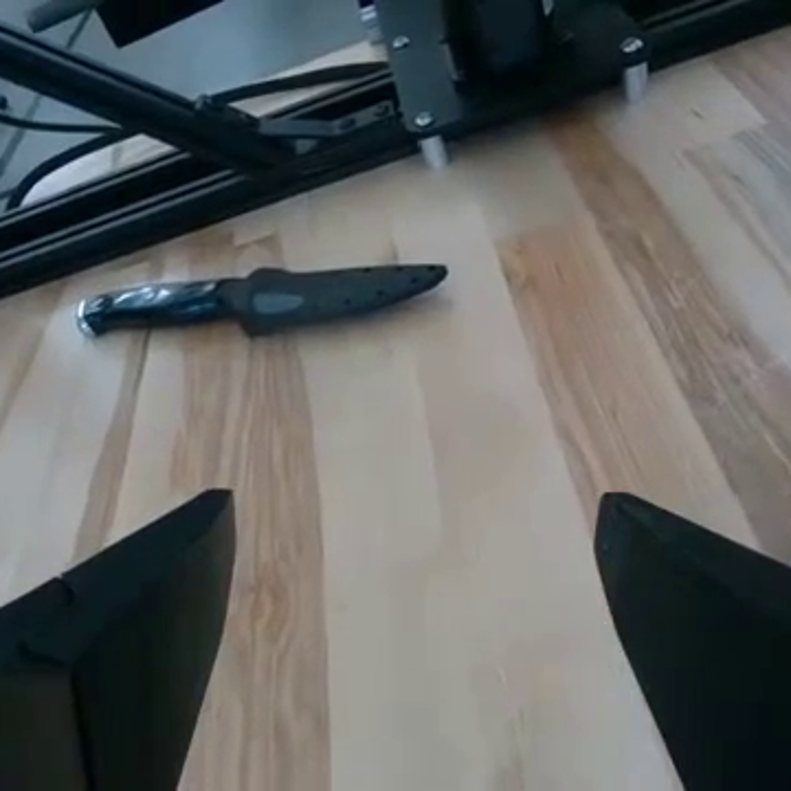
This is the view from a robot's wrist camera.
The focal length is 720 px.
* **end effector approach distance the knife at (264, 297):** 22.7 cm.
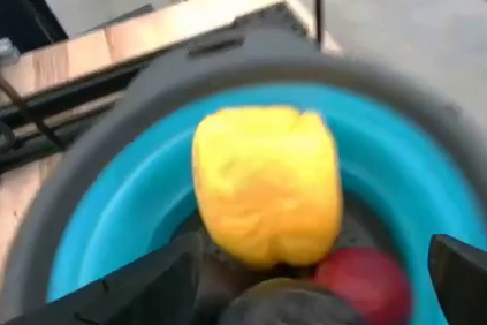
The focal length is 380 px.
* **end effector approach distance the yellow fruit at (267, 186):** 4.7 cm.
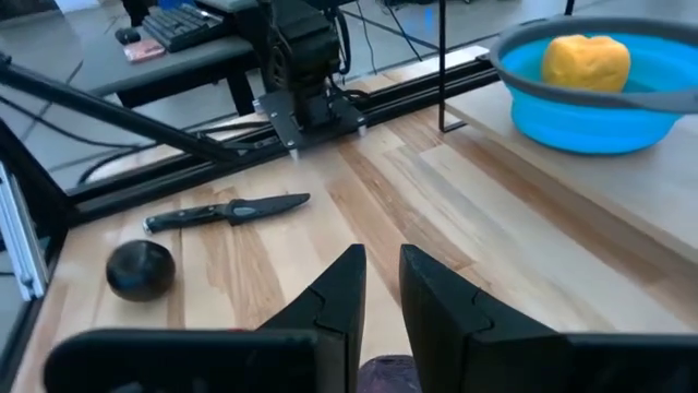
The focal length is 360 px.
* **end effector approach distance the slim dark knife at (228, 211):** 27.9 cm.
